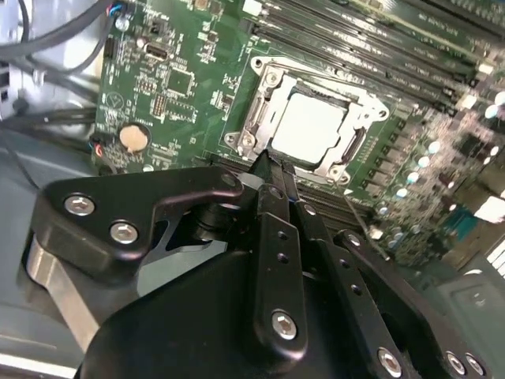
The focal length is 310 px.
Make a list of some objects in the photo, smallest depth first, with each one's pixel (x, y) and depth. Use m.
- black cable: [66, 31]; 0.150 m
- black memory slot: [473, 25]; 0.189 m
- black memory slot: [383, 36]; 0.196 m
- black memory slot: [383, 56]; 0.202 m
- black cable: [25, 23]; 0.209 m
- green circuit board: [179, 77]; 0.212 m
- black memory slot: [424, 94]; 0.213 m
- black cable: [88, 95]; 0.233 m
- black cable: [49, 118]; 0.234 m
- black cable: [36, 124]; 0.237 m
- black cable: [103, 158]; 0.239 m
- black cable: [73, 144]; 0.252 m

